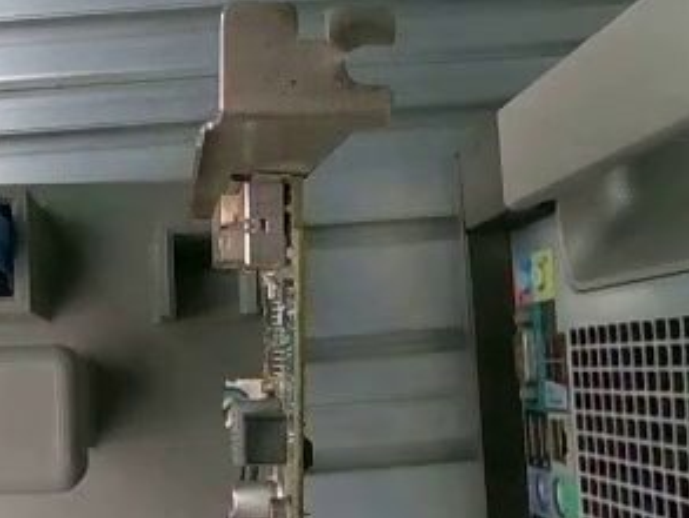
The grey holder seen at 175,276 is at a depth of thirty centimetres.
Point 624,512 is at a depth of twenty-six centimetres.
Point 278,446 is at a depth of fifteen centimetres.
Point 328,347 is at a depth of thirty-three centimetres.
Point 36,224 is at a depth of twenty-nine centimetres.
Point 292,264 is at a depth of fifteen centimetres.
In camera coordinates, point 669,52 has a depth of twenty centimetres.
